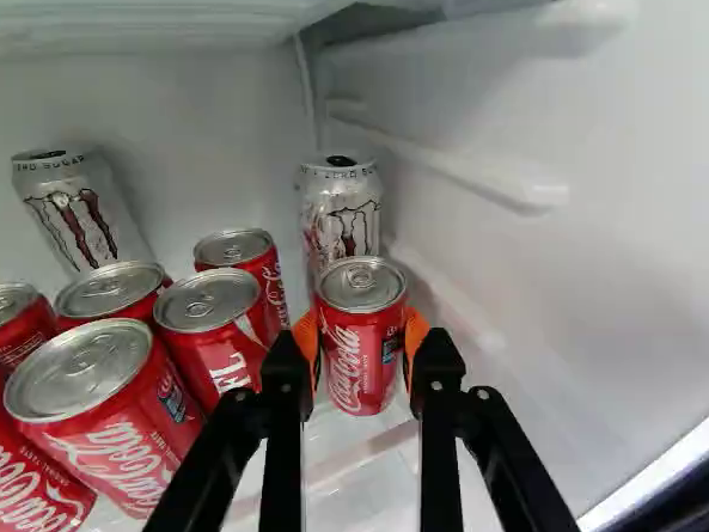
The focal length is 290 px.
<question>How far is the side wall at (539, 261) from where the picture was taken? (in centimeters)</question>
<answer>About 12.7cm from the camera.</answer>
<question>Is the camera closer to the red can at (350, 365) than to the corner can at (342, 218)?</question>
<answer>Yes.</answer>
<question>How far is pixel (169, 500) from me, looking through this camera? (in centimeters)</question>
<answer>Roughly 8.4cm.</answer>
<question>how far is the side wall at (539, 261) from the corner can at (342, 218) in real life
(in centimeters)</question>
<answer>About 11.8cm.</answer>
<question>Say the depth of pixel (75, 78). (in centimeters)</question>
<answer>About 23.5cm from the camera.</answer>
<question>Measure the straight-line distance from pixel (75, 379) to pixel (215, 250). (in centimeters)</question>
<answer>roughly 10.2cm</answer>
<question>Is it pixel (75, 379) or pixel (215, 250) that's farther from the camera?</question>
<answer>Probably pixel (215, 250).</answer>
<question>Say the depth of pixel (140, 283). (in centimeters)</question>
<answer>It's roughly 16.9cm from the lens.</answer>
